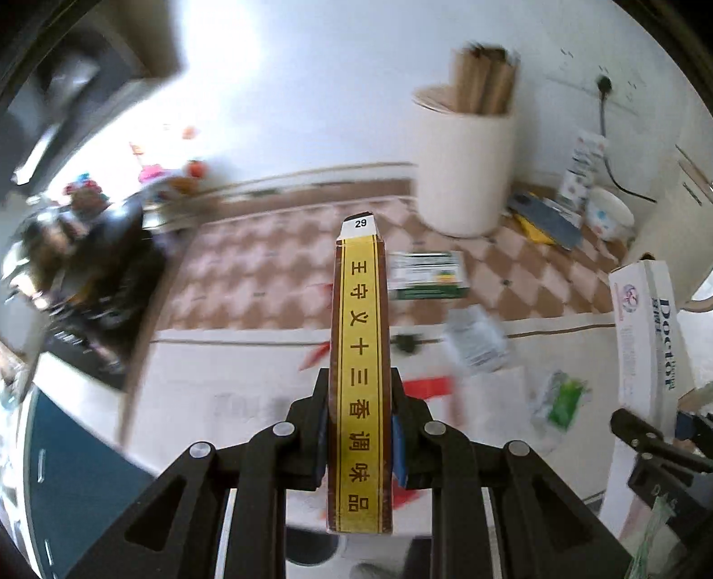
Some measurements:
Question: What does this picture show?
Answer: It shows a black gripper holding up a slim box of Chinese seasoning over a messy kitchen counter.

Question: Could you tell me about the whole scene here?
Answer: A black gripper is holding a narrow yellow and brown box with Chinese writing above a cluttered, pale counter. Behind it are a white container full of sticks, some small packets and a plug in the wall, with shiny metal items off to the left. At the right edge, another black gripper is by a white box.

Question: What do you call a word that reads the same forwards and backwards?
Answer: A word that reads the same in both directions is called a palindrome.

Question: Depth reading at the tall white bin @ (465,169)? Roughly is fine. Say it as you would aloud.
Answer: Three hundred forty-one millimetres

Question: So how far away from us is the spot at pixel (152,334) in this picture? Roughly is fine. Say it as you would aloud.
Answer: Three hundred eighty-nine millimetres

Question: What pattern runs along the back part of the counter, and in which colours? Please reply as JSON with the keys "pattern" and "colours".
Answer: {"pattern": "checkered diamonds", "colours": ["brown", "pale beige"]}

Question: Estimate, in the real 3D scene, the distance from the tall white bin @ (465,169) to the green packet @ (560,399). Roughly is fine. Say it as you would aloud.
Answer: Three hundred twenty-one millimetres

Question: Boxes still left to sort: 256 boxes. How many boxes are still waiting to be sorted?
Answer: There are 256 boxes still left to sort.

